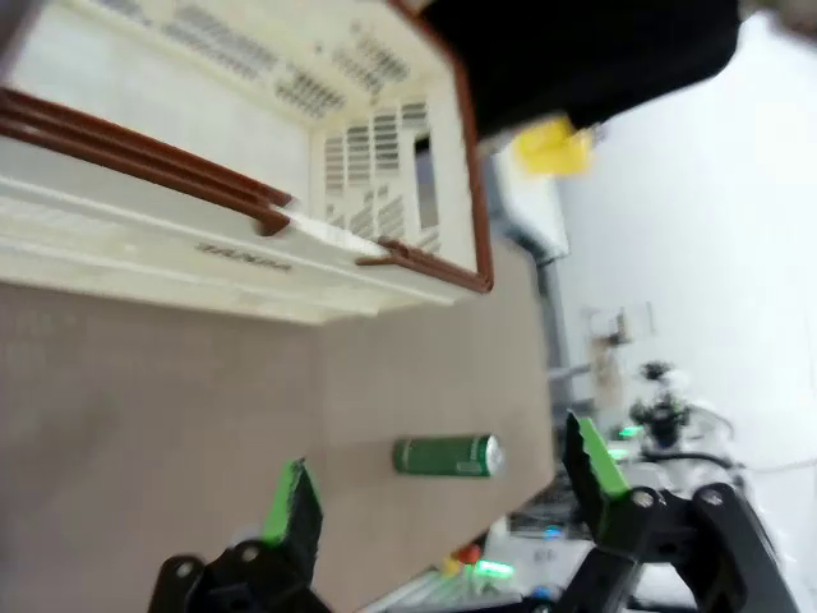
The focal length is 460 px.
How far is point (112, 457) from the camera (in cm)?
28.0
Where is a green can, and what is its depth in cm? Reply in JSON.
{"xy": [441, 456], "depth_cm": 51.7}
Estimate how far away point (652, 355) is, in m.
3.224
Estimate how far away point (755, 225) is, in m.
2.740
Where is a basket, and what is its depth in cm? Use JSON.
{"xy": [259, 158], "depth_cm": 43.5}
